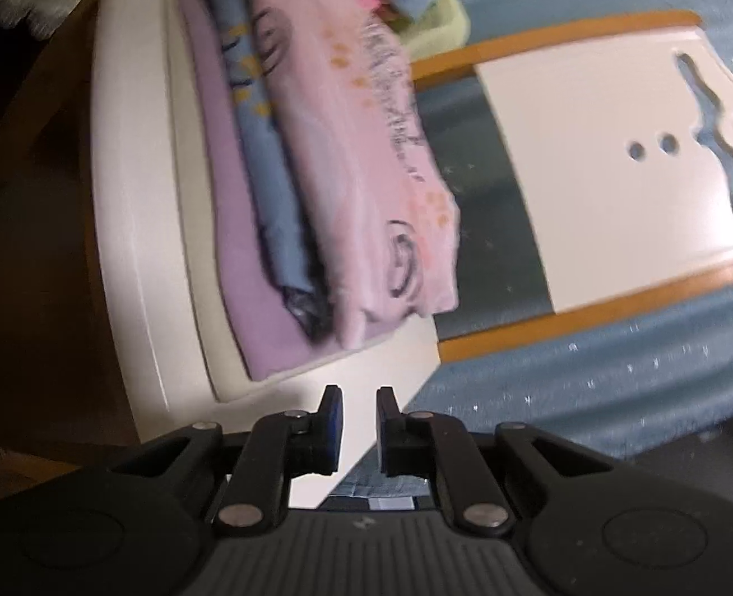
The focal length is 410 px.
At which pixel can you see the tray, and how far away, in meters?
(137, 217), 0.140 meters

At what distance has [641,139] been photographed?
0.397 metres

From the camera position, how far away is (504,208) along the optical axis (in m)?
0.715

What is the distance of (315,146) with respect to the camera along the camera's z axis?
0.158 metres

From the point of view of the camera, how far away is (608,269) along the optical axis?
0.420 m

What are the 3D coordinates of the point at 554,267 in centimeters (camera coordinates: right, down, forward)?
(21.5, -3.5, 44.3)

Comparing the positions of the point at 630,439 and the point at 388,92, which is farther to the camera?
the point at 630,439

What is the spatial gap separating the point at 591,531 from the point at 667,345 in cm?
76.7

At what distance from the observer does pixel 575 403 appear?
68.8 centimetres

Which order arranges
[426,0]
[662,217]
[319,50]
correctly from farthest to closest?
1. [426,0]
2. [662,217]
3. [319,50]

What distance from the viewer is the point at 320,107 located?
0.163 m

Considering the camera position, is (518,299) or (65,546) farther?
(518,299)

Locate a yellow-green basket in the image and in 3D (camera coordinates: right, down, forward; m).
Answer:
(433, 14), at (0.120, -0.504, 0.611)

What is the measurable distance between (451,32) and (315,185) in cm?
63.7

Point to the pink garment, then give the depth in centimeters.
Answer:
(367, 178), 17.8 centimeters

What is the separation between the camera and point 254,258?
16.6 centimetres

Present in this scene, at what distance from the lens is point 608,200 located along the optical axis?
417 mm

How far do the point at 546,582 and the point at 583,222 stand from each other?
1.530 ft

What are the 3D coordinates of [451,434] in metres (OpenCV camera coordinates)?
(0.019, 0.030, 0.087)

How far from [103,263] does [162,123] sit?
6.9 centimetres
